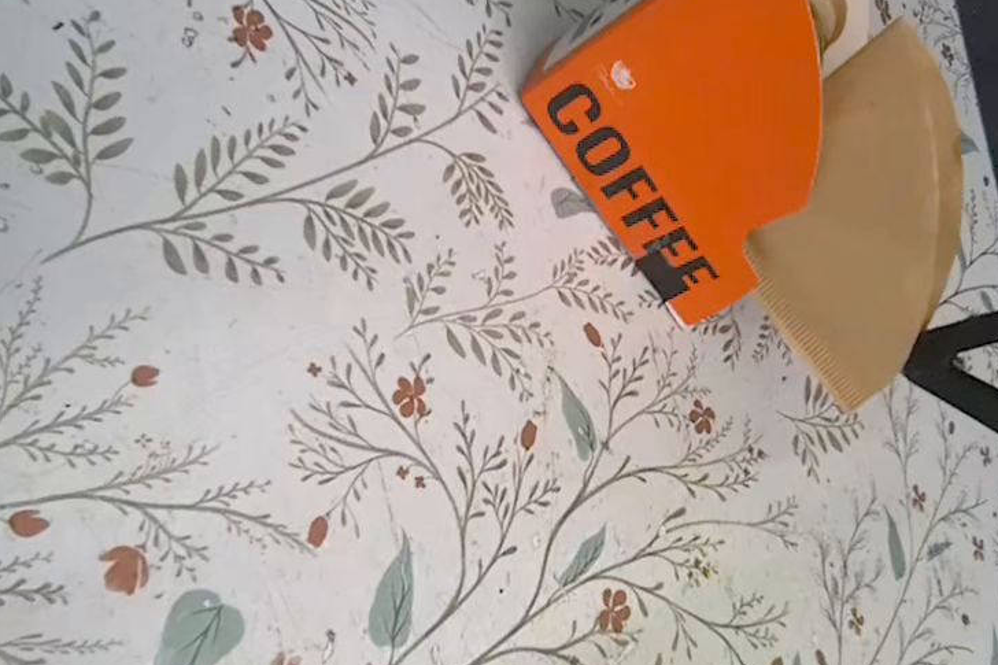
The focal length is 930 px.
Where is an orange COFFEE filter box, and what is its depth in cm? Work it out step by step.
Pixel: (753, 137)
Edge pixels: (638, 265), (930, 54)
Size in the image = √((930 − 638)² + (265 − 54)²) = 360 px
True size ≈ 12.3 cm
Depth = focal length × true size / size in the image = 930 × 12.3 / 360 = 31.8 cm
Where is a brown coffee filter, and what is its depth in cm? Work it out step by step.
Pixel: (854, 263)
Edge pixels: (814, 185), (956, 254)
Size in the image = √((956 − 814)² + (254 − 185)²) = 158 px
True size ≈ 5.4 cm
Depth = focal length × true size / size in the image = 930 × 5.4 / 158 = 31.8 cm
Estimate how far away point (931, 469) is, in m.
0.496
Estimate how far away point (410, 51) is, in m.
0.316
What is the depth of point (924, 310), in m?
0.325
